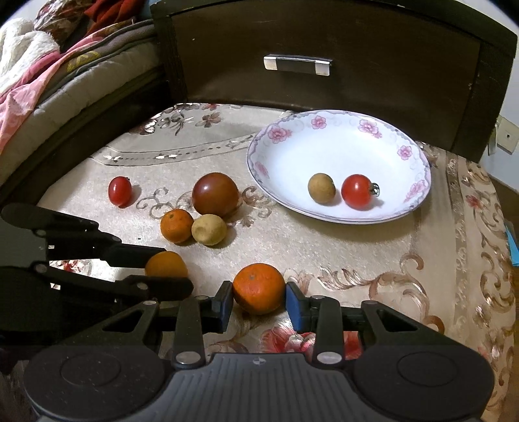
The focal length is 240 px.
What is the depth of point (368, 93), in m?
0.249
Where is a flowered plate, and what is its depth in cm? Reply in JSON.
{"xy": [419, 156], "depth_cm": 19.7}
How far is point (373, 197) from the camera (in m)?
0.204
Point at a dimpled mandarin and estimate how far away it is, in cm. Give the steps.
Position in the image: (259, 289)
Edge pixels: (256, 263), (262, 315)
Apparent size = √((262 - 256)² + (315 - 263)²) = 52 px
Actual size ≈ 3.1 cm
Distance = focal length · actual size / apparent size = 240 · 3.1 / 52 = 14.3 cm
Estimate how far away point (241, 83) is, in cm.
32.7
